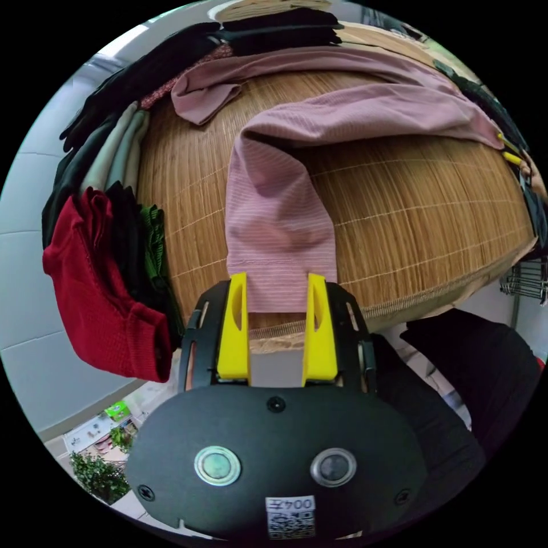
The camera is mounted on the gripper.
Distance from camera to the spot at (269, 412): does it exceed 1 in?
1. No
2. Yes
=> 2
